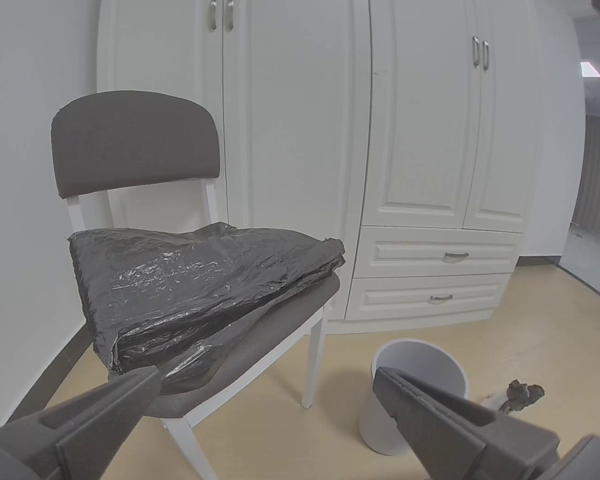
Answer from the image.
- Say the depth of pixel column 237, row 125. (Unit: centimeters)
- It's roughly 58.7 cm from the lens.
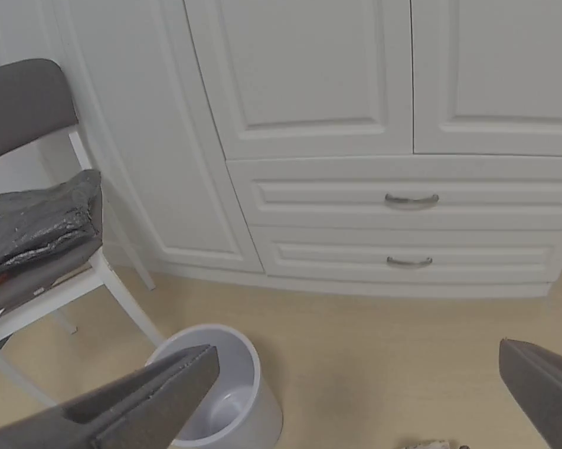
- Say the depth of pixel column 519, row 43. (Unit: centimeters)
- It's roughly 32.9 cm from the lens.
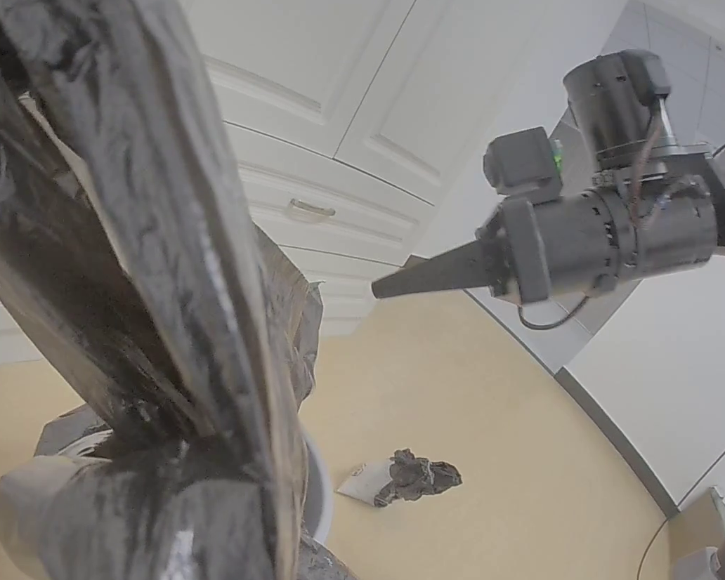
- Say the depth of pixel column 468, row 549. (Unit: centimeters)
- It's roughly 64.5 cm from the lens.
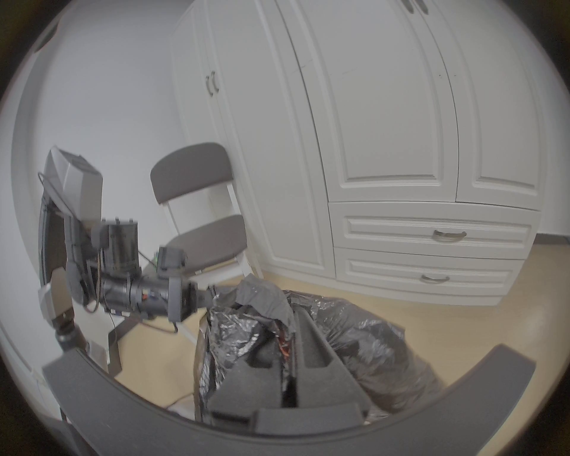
- Say the depth of pixel column 161, row 321. (Unit: centimeters)
- It's roughly 69.3 cm from the lens.
